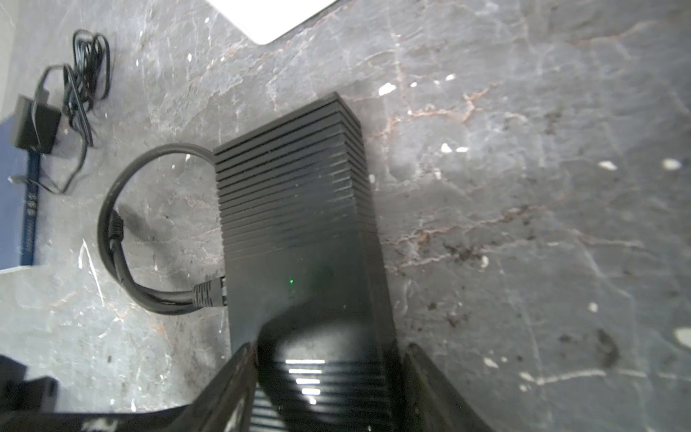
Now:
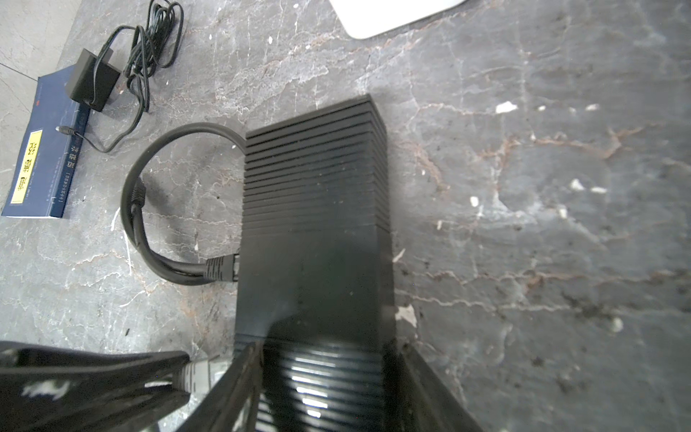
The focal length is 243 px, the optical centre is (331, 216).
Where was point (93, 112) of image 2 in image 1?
[43, 156]
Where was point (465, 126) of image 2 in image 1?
[357, 111]
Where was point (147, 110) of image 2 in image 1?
[91, 145]
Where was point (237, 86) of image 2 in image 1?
[168, 107]
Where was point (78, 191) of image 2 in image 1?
[43, 236]
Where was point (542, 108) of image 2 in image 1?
[414, 84]
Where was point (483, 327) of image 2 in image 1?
[391, 286]
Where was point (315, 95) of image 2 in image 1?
[234, 105]
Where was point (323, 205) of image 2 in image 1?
moved
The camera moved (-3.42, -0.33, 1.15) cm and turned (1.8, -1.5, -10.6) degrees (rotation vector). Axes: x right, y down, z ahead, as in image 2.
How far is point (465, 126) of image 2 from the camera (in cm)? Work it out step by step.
In image 1: (357, 111)
Lens distortion: small
Without the rotation = (357, 111) rotated by (-1.8, 1.5, 10.6) degrees = (381, 127)
Parallax in x = 381 − 465 = -84 px
Pixels from centre = 381 − 331 = 50 px
Depth = (focal length × move right − pixels from centre × move ahead) / parallax = (243 × (-3.42) − 50 × 1.15) / (-84) = (-831.06 − 57.5) / (-84) = -888.56 / (-84) = 10.6 cm
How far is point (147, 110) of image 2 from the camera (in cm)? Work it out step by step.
In image 1: (91, 145)
Lens distortion: small
Without the rotation = (91, 145) rotated by (-1.8, 1.5, 10.6) degrees = (121, 114)
Parallax in x = 121 − 147 = -26 px
Pixels from centre = 121 − 331 = -210 px
Depth = (focal length × move right − pixels from centre × move ahead) / parallax = (243 × (-3.42) − (-210) × 1.15) / (-26) = (-831.06 − (-241.5)) / (-26) = -589.56 / (-26) = 22.7 cm
